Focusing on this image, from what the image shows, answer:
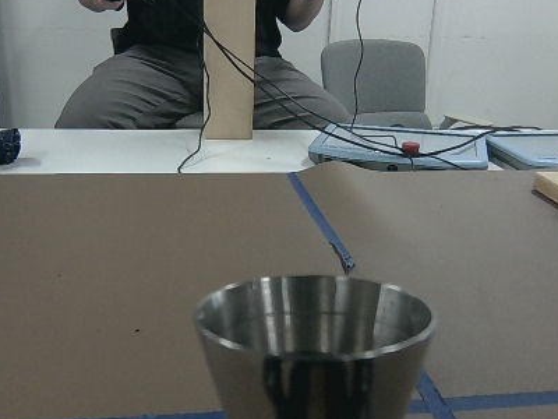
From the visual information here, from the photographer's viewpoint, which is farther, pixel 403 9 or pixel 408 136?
pixel 403 9

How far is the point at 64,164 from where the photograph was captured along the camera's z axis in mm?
1062

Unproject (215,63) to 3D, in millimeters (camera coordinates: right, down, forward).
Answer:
(-120, -275, 1219)

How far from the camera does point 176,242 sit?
0.488 m

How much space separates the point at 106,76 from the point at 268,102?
0.369m

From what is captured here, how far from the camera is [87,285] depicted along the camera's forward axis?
41.4 cm

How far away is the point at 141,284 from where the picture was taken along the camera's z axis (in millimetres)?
419

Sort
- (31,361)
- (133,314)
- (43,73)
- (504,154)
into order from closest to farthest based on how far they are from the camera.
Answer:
(31,361) → (133,314) → (504,154) → (43,73)

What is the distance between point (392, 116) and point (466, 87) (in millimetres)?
636

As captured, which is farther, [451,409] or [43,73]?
[43,73]

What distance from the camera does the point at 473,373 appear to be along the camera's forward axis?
338 mm

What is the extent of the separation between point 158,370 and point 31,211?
0.879 feet

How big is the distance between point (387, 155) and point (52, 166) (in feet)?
1.782

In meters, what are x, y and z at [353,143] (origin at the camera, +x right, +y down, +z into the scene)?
(0.123, -0.110, 1.078)

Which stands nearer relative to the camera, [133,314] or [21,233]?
[133,314]

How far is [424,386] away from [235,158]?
84.2 centimetres

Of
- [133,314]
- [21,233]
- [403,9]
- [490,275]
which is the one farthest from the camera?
[403,9]

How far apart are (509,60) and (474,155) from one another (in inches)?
71.70

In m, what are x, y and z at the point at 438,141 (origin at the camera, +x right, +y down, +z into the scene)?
(0.289, -0.123, 1.181)

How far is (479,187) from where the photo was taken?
654 mm

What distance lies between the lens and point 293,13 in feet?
5.480

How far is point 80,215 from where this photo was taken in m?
0.532

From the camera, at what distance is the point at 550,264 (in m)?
0.477
